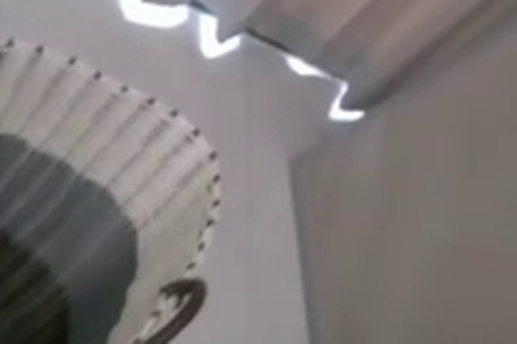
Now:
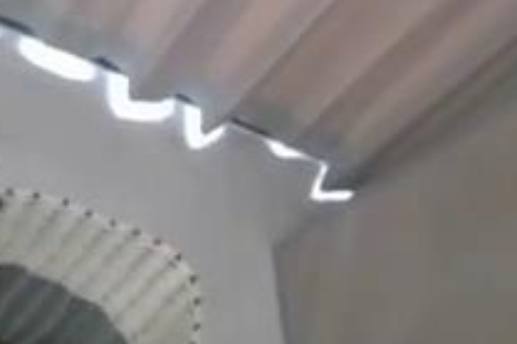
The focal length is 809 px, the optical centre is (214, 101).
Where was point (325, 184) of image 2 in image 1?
[344, 103]
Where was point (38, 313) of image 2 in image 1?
[39, 194]
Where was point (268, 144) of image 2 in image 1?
[286, 59]
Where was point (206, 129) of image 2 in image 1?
[221, 38]
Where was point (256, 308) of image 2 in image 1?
[270, 225]
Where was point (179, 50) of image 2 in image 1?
out of view
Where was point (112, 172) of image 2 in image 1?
[121, 75]
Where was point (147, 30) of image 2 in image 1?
out of view
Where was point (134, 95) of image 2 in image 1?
out of view
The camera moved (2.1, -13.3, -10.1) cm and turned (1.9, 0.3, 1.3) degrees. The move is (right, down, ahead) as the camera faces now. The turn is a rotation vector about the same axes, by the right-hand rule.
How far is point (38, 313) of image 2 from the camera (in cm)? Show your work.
Same point in image 1: (39, 194)
Lens distortion: small
With the camera's turn undone = (39, 194) rotated by (-1.9, -0.3, -1.3) degrees = (36, 225)
Disparity in y = 225 − 313 = -88 px
Pixels from centre = 225 − 101 = 124 px
Depth = (focal length × move down − pixels from centre × move ahead) ÷ disparity = (809 × (-13.3) − 124 × (-10.1)) ÷ (-88) = (-10759.7 − (-1252.4)) ÷ (-88) = -9507.3 ÷ (-88) = 108.0 cm
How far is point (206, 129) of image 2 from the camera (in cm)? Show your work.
Same point in image 1: (221, 38)
Lens distortion: small
With the camera's turn undone = (221, 38) rotated by (-1.9, -0.3, -1.3) degrees = (216, 65)
Disparity in y = 65 − 129 = -64 px
Pixels from centre = 65 − 101 = -36 px
Depth = (focal length × move down − pixels from centre × move ahead) ÷ disparity = (809 × (-13.3) − (-36) × (-10.1)) ÷ (-64) = (-10759.7 − 363.6) ÷ (-64) = -11123.3 ÷ (-64) = 173.8 cm
